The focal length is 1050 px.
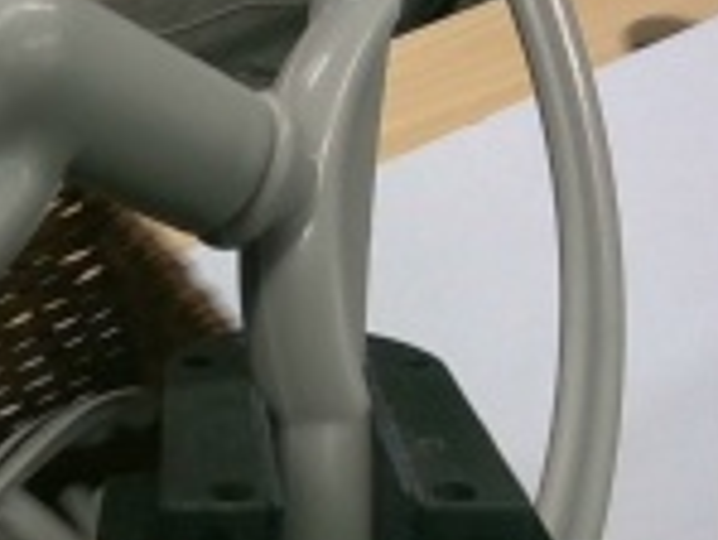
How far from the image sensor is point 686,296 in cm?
45.0

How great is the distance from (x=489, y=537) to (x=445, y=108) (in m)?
0.48

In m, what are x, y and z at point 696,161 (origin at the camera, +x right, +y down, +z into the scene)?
(0.151, -0.048, 0.507)

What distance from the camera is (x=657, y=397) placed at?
41.3cm

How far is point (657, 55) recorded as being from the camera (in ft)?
1.84

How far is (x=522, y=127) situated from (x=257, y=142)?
441 millimetres

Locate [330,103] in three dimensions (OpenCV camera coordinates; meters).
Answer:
(-0.003, -0.015, 0.096)

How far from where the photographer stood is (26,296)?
0.33m

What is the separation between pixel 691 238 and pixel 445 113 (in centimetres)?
13.7

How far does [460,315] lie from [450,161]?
0.09 meters

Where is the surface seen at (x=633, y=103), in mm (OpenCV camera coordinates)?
(129, -79, 532)

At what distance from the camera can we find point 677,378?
0.42 metres

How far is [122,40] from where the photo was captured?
7.8cm

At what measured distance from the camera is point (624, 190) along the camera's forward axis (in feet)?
1.61

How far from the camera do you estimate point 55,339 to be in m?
0.34

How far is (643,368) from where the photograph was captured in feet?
1.38
